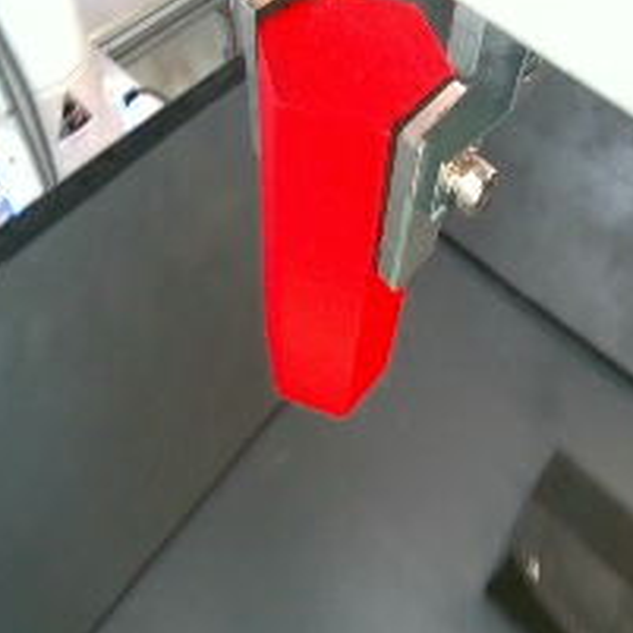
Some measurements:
Question: So which is further, the point at x=225, y=269 or the point at x=543, y=344?
Answer: The point at x=543, y=344

Question: between the point at x=228, y=436 and the point at x=74, y=347 which is further from camera
Answer: The point at x=228, y=436

Question: Depth reading at the point at x=388, y=80?
Answer: 11.5 centimetres

